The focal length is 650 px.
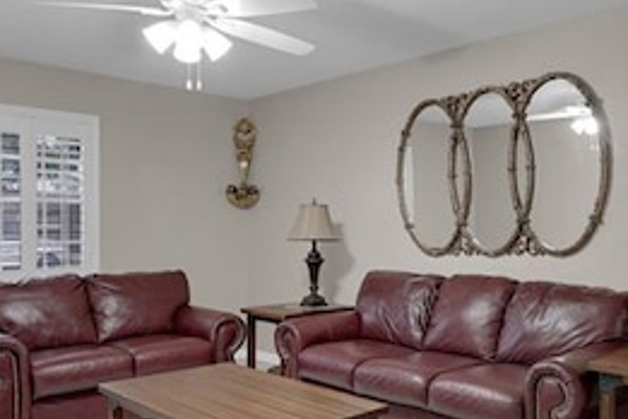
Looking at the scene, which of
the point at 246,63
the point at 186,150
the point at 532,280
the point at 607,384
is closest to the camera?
the point at 607,384

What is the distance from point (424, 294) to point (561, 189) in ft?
3.71

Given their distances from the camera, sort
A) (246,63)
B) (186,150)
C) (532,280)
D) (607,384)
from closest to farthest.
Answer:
1. (607,384)
2. (532,280)
3. (246,63)
4. (186,150)

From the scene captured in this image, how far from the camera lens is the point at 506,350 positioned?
3.68 meters

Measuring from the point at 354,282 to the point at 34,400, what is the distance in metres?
2.40

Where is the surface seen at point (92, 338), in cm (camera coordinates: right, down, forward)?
(-146, 88, 471)

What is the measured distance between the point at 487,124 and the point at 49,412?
10.6 ft

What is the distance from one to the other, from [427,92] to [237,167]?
7.78ft

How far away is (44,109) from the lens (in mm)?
5398

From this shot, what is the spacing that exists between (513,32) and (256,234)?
10.8 feet

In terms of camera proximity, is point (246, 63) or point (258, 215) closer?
point (246, 63)

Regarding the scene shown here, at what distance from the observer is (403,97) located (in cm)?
491

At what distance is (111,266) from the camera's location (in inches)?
225

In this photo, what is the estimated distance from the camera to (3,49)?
16.3 ft

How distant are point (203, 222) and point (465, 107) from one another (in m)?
2.87

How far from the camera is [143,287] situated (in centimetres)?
504

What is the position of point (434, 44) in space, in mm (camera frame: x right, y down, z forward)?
(858, -1145, 4438)

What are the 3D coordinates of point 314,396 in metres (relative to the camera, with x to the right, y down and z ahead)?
(0.02, 0.84, 2.97)

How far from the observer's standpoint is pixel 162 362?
436cm

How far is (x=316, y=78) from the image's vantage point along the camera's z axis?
219 inches

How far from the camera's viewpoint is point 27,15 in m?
4.18

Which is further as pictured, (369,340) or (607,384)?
(369,340)

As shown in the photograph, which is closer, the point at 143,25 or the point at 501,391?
the point at 501,391
